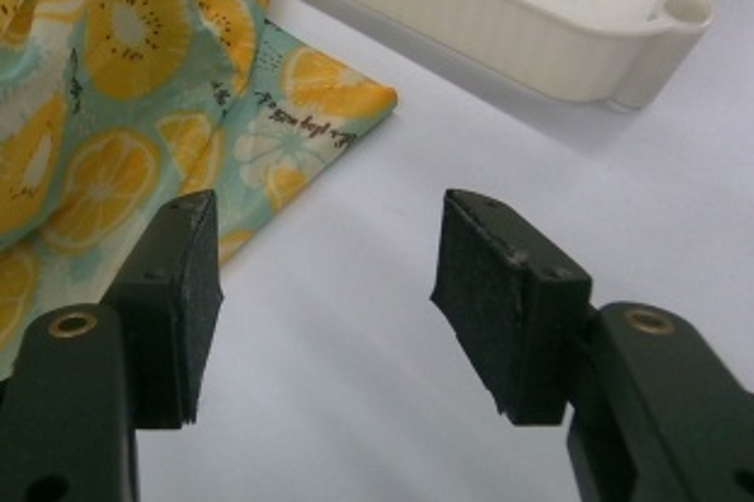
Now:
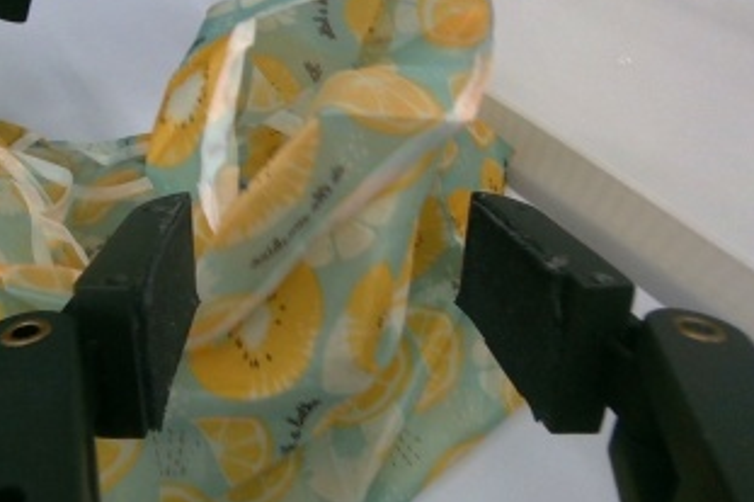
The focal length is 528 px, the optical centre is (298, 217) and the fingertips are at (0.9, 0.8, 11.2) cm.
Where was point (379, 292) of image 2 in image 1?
out of view
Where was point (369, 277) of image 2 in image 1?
out of view
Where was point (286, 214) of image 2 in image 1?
out of view
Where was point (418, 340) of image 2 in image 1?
[169, 144]
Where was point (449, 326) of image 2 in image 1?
[207, 125]
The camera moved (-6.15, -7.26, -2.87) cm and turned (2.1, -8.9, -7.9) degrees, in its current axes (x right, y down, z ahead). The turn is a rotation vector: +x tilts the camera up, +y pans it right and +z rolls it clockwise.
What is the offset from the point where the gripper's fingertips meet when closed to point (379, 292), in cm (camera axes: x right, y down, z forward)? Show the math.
In image 1: out of view, so can't triangulate
Depth by eye ~ 14.9 cm
Right of the camera = (x - centre x) * depth / focal length = (379 - 298) * 14.9 / 528 = 2.3 cm
Down from the camera = (y - centre y) * depth / focal length = (292 - 217) * 14.9 / 528 = 2.1 cm
Offset = (right, down, depth) - fingertips = (2.3, 2.1, 14.9) - (0.9, 0.8, 11.2) = (1.4, 1.3, 3.7) cm
Would the fingertips close on that exact spot? no
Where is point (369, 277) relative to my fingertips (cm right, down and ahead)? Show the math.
In image 1: out of view, so can't triangulate
Depth by eye ~ 14.9 cm
Right of the camera = (x - centre x) * depth / focal length = (369 - 298) * 14.9 / 528 = 2.0 cm
Down from the camera = (y - centre y) * depth / focal length = (277 - 217) * 14.9 / 528 = 1.7 cm
Offset = (right, down, depth) - fingertips = (2.0, 1.7, 14.9) - (0.9, 0.8, 11.2) = (1.1, 0.9, 3.7) cm
Would the fingertips close on that exact spot? no
